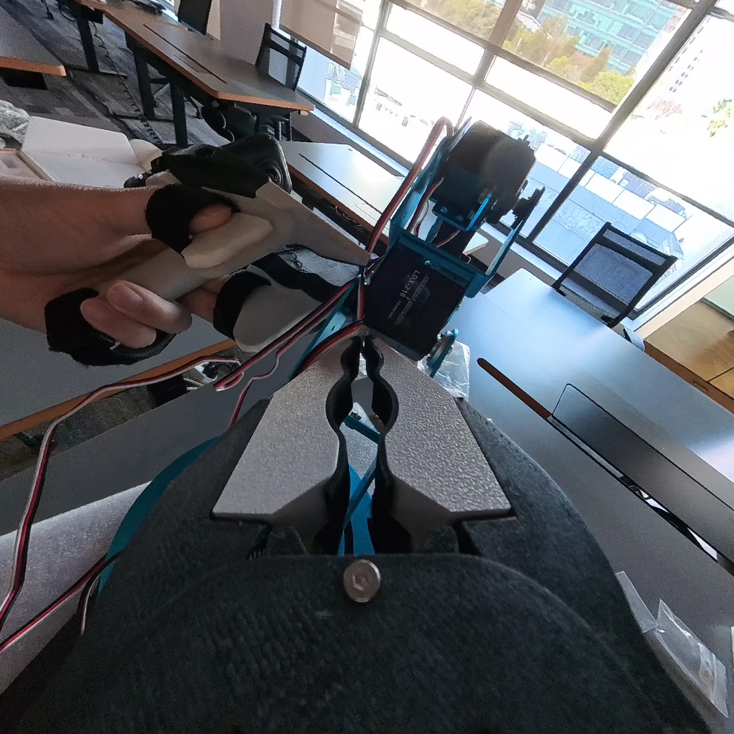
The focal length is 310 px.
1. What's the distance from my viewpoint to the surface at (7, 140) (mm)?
909mm
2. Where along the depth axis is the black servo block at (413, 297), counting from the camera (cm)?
14.5cm
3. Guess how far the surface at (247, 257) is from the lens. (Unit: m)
0.141m
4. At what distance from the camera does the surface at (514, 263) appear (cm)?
297.0cm
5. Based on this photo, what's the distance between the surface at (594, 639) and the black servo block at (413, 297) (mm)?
124mm
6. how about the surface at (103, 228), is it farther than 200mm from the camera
nope
